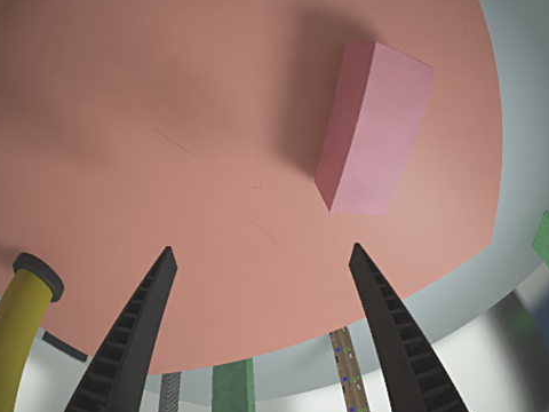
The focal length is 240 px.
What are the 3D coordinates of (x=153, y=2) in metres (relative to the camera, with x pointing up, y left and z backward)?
(0.129, 0.072, -0.099)

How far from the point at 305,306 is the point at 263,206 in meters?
0.169

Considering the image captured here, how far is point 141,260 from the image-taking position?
0.217 meters

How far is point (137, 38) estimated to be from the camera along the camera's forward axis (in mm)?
111

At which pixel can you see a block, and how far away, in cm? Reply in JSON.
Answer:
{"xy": [371, 127], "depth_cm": 12.4}

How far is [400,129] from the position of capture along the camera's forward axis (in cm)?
12.6

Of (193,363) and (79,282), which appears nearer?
(79,282)

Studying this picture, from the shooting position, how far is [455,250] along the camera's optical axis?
27.3 centimetres

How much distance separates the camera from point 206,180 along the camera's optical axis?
0.177 metres

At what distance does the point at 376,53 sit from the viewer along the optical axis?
0.100m

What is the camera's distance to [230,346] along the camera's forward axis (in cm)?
34.9

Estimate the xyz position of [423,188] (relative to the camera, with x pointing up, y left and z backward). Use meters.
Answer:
(0.019, -0.146, -0.205)

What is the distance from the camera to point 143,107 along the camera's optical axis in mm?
138

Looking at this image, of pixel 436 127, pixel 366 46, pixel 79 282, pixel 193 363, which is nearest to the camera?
pixel 366 46

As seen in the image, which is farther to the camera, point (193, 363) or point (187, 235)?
point (193, 363)

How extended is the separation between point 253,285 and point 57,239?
0.234 meters

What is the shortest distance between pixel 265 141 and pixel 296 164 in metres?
0.030

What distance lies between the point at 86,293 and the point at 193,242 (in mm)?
207
